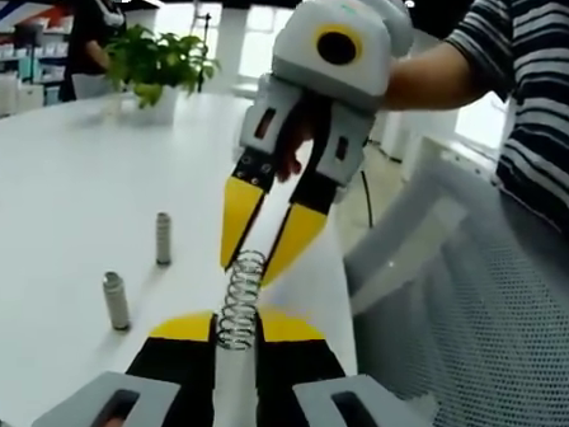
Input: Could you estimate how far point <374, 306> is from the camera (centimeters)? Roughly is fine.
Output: Around 29 cm.
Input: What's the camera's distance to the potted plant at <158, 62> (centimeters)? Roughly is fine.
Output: The potted plant at <158, 62> sits about 65 cm away.
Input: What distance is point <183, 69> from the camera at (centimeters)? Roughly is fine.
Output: Roughly 69 cm from the viewpoint.
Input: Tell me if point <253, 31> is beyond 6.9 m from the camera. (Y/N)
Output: N
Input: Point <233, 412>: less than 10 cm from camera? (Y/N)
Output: N
